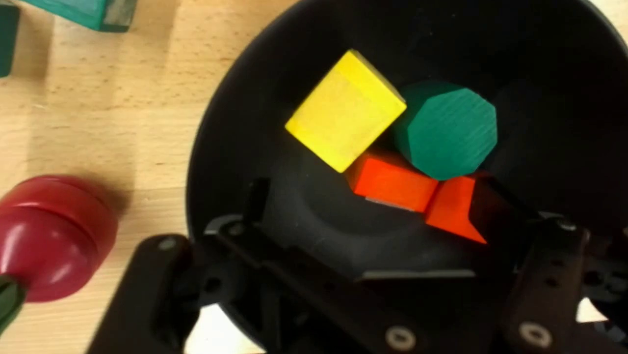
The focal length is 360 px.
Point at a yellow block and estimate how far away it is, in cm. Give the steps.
Pixel: (346, 111)
Edge pixels: (311, 150), (381, 74)
Span in pixels = √((381 − 311)² + (150 − 74)²) = 103 px
Physical span ≈ 4.1 cm
Distance = focal length × physical span / span in pixels = 360 × 4.1 / 103 = 14.3 cm
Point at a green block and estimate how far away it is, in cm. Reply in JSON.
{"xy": [454, 133], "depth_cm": 15.0}
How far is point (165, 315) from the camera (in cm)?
8.2
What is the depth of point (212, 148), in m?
0.133
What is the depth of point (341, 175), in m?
0.190
